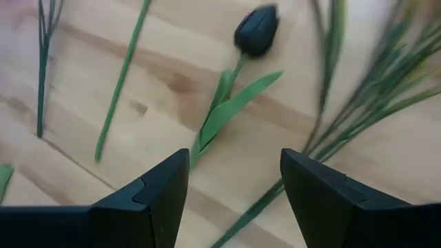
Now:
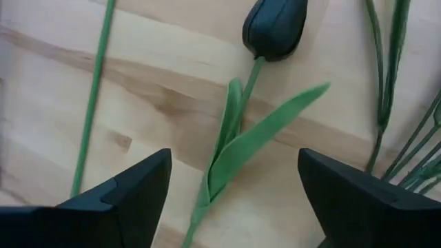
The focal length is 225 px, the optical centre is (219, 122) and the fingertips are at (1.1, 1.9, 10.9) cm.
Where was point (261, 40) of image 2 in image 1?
[244, 43]
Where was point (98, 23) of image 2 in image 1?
[133, 23]
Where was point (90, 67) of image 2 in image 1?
[123, 54]
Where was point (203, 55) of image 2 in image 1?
[205, 51]
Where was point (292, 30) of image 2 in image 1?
[265, 37]
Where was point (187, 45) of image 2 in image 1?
[195, 44]
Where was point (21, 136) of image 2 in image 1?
[63, 100]
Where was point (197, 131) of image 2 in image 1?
[195, 104]
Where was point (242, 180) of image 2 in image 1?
[223, 140]
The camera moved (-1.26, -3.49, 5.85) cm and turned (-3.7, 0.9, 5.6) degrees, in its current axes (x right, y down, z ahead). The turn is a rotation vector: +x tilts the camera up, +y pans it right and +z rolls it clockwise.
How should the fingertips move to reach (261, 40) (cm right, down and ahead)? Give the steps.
In image 1: (244, 43)
Lens distortion: small
Corrected for the turn = (244, 43) rotated by (3.7, -0.9, -5.6) degrees = (232, 24)
Parallax in x = 232 - 261 = -29 px
Pixels from centre = 232 - 219 = 13 px
Depth = (focal length * move right - pixels from centre * move ahead) / parallax = (225 * (-1.26) - 13 * 5.85) / (-29) = (-283.5 - 76.05) / (-29) = -359.55 / (-29) = 12.4 cm
Right of the camera = (x - centre x) * depth / focal length = (261 - 219) * 12.4 / 225 = 2.3 cm
Down from the camera = (y - centre y) * depth / focal length = (40 - 122) * 12.4 / 225 = -4.5 cm
Offset = (right, down, depth) - fingertips = (2.3, -4.5, 12.4) - (1.1, 1.9, 10.9) = (1.2, -6.4, 1.5) cm
Between the fingers? no
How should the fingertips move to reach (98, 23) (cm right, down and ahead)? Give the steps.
In image 1: (133, 23)
Lens distortion: small
Corrected for the turn = (133, 23) rotated by (3.7, -0.9, -5.6) degrees = (116, 14)
Parallax in x = 116 - 98 = 18 px
Pixels from centre = 116 - 219 = -103 px
Depth = (focal length * move right - pixels from centre * move ahead) / parallax = (225 * (-1.26) - (-103) * 5.85) / 18 = (-283.5 - (-602.55)) / 18 = 319.05 / 18 = 17.7 cm
Right of the camera = (x - centre x) * depth / focal length = (98 - 219) * 17.7 / 225 = -9.5 cm
Down from the camera = (y - centre y) * depth / focal length = (23 - 122) * 17.7 / 225 = -7.8 cm
Offset = (right, down, depth) - fingertips = (-9.5, -7.8, 17.7) - (1.1, 1.9, 10.9) = (-10.6, -9.7, 6.8) cm
Between the fingers? no
